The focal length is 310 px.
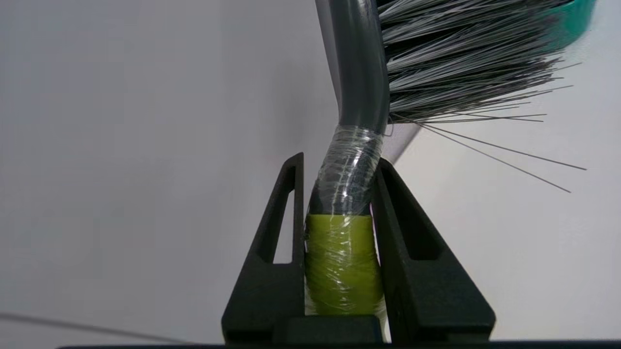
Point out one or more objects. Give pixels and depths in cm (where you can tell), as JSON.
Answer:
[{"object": "dark bristles", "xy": [465, 58]}, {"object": "handle", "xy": [342, 261], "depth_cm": 9.0}]

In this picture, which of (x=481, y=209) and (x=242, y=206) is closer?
(x=481, y=209)

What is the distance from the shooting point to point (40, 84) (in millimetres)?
405

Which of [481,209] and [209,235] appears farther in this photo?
[209,235]

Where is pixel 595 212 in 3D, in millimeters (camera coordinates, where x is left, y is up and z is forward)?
(-261, -31, 289)

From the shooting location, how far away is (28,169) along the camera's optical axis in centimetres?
41.1

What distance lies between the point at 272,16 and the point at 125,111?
23.2cm

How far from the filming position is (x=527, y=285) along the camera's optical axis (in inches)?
11.17

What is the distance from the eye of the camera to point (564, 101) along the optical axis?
358 mm

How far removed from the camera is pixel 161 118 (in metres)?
0.413

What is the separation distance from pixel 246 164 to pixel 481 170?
0.957 feet

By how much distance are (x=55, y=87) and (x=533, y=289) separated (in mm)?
594

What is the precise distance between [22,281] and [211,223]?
26.9cm

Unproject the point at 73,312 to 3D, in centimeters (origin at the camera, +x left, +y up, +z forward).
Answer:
(33.6, -18.6, 43.0)

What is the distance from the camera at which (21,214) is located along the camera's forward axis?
0.415 m

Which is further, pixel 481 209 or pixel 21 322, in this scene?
pixel 21 322

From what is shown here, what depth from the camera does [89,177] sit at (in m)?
0.415

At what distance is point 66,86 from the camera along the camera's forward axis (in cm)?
40.6
